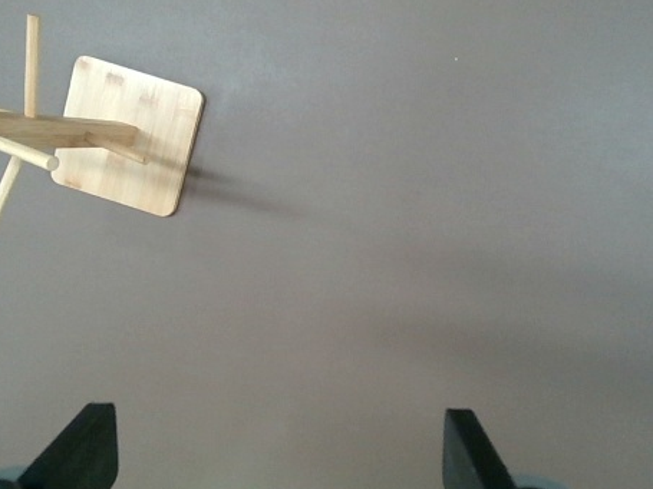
distance camera point (333, 317)
70.7 cm

distance camera point (42, 45)
66.3 cm

distance camera point (330, 38)
64.6 cm

distance camera point (639, 190)
66.2 cm

distance camera point (228, 429)
74.2 cm

distance camera point (167, 56)
65.9 cm

